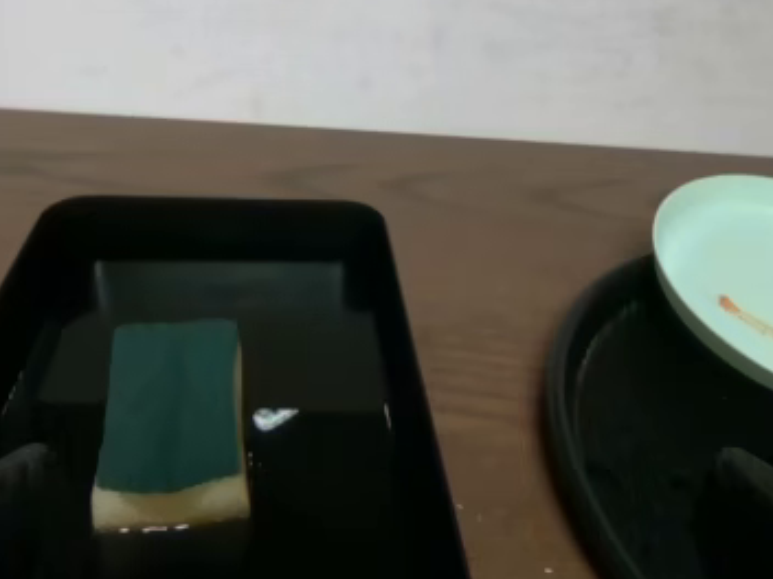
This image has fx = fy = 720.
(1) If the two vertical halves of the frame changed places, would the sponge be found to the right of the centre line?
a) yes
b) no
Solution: a) yes
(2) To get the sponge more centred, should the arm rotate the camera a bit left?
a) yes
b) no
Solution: a) yes
